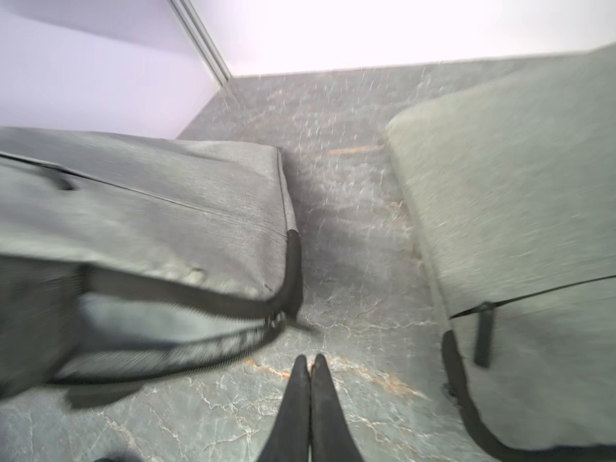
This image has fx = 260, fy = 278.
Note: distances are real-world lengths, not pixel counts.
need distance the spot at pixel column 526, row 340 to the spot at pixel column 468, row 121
201 millimetres
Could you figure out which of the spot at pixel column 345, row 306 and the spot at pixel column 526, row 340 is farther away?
The spot at pixel column 345, row 306
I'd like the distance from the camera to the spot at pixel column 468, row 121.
263 millimetres
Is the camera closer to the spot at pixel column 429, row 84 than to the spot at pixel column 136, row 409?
No
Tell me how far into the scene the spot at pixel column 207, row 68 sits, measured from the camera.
658 millimetres
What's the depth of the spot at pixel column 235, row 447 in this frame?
218 millimetres
